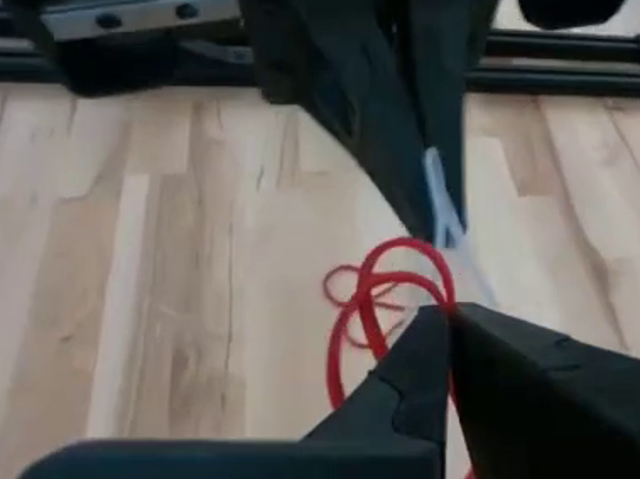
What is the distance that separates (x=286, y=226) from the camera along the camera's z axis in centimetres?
41.2

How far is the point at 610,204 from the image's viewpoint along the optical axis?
0.440 m

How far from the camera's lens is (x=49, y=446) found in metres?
0.326

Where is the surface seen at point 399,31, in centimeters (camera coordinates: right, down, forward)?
(2.3, -5.9, 15.1)

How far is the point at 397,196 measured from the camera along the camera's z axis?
0.441ft

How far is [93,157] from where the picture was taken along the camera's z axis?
1.436 ft

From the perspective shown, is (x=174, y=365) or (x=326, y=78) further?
(x=174, y=365)

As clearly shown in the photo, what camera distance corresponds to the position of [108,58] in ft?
0.575

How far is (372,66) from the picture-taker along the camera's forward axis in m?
0.132

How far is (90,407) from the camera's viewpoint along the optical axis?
0.338 meters

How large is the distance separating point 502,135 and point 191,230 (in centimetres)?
27.9

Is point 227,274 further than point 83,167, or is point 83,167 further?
point 83,167

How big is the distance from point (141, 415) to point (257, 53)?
0.833ft

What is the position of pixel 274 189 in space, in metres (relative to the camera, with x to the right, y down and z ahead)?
(-0.033, -0.039, 0.430)

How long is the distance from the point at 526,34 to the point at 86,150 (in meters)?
0.422

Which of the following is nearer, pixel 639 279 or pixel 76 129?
pixel 639 279

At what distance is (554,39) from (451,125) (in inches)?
19.28
